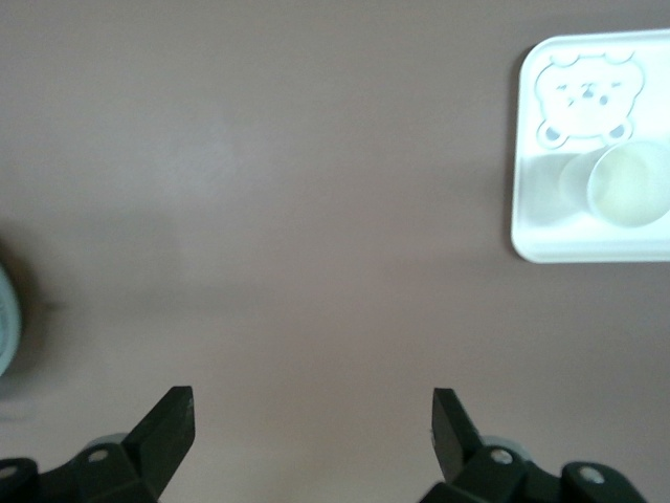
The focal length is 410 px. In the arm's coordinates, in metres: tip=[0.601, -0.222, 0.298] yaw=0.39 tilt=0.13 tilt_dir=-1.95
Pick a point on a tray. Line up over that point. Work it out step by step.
Tray: pixel (543, 225)
Going straight down, the gripper lands at: (353, 262)
Offset right in the picture ≈ 0.204 m
Offset up in the picture ≈ 0.041 m
Picture right, in the arm's axes = (cos(yaw), sin(yaw)) = (cos(0.39), sin(0.39)) = (0.925, 0.380)
Picture up, in the arm's axes = (-sin(yaw), cos(yaw)) = (-0.380, 0.925)
Move = offset right · picture right + offset up · picture up = 0.204 · (0.925, 0.380) + 0.041 · (-0.380, 0.925) = (0.173, 0.115) m
Goal = tip + move = (0.601, -0.222) + (0.173, 0.115) = (0.774, -0.107) m
Length of the move = √(0.173² + 0.115²) = 0.208 m
Lined up before moving (within 0.02 m)? 0.208 ≥ 0.02, so no
